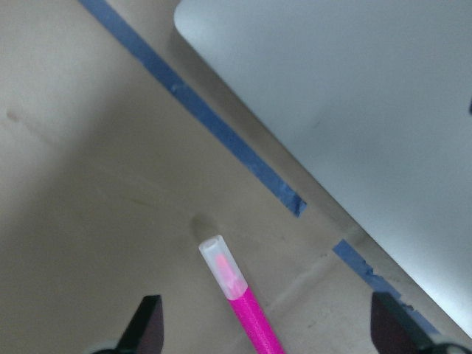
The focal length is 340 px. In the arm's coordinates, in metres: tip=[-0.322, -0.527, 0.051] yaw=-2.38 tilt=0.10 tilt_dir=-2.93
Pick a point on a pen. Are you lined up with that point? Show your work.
Pen: at (240, 298)
Where the gripper would land: (251, 256)
Gap right in the picture ≈ -0.007 m
Gap up in the picture ≈ -0.021 m
Picture right, in the arm's axes = (cos(yaw), sin(yaw)) = (cos(-2.38), sin(-2.38)) = (-0.724, -0.690)
Picture up, in the arm's axes = (-sin(yaw), cos(yaw)) = (0.690, -0.724)
Move = gap right × picture right + gap up × picture up = -0.007 × (-0.724, -0.690) + (-0.021) × (0.690, -0.724) = (-0.009, 0.020) m
New position = tip + move = (-0.322, -0.527) + (-0.009, 0.020) = (-0.331, -0.507) m
Distance to move = √((-0.009)² + 0.020²) = 0.022 m
Lined up (within 0.02 m)? 0.022 ≥ 0.02, so no
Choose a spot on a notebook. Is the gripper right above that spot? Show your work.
Notebook: at (369, 111)
Where the gripper would land: (251, 256)
Gap right in the picture ≈ 0.067 m
Gap up in the picture ≈ 0.087 m
Picture right, in the arm's axes = (cos(yaw), sin(yaw)) = (cos(-2.38), sin(-2.38)) = (-0.724, -0.690)
Picture up, in the arm's axes = (-sin(yaw), cos(yaw)) = (0.690, -0.724)
Move = gap right × picture right + gap up × picture up = 0.067 × (-0.724, -0.690) + 0.087 × (0.690, -0.724) = (0.012, -0.109) m
New position = tip + move = (-0.322, -0.527) + (0.012, -0.109) = (-0.310, -0.636) m
Distance to move = √(0.012² + (-0.109)²) = 0.110 m
Lined up (within 0.02 m)? 0.110 ≥ 0.02, so no
